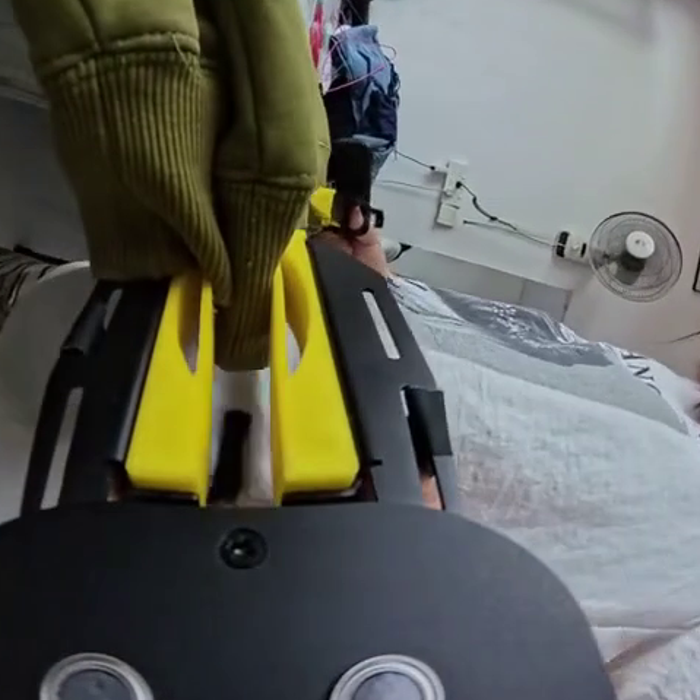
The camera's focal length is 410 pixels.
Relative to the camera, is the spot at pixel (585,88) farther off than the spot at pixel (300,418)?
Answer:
Yes.
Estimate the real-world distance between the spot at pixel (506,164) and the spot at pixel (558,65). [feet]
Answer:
The straight-line distance between the spot at pixel (506,164) and the spot at pixel (558,65) is 2.1 feet.
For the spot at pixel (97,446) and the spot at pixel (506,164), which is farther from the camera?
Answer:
Depth comparison of the spot at pixel (97,446) and the spot at pixel (506,164): the farther is the spot at pixel (506,164).
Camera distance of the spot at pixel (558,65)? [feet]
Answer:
The camera depth at the spot at pixel (558,65) is 5.6 feet.
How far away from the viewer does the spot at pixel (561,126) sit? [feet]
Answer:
The spot at pixel (561,126) lies at roughly 5.9 feet from the camera.
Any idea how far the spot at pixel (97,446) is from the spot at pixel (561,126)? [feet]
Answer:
The direct distance between the spot at pixel (97,446) and the spot at pixel (561,126) works out to 7.8 feet.
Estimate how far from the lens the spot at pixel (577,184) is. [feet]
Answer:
The spot at pixel (577,184) appears at a camera distance of 6.2 feet.
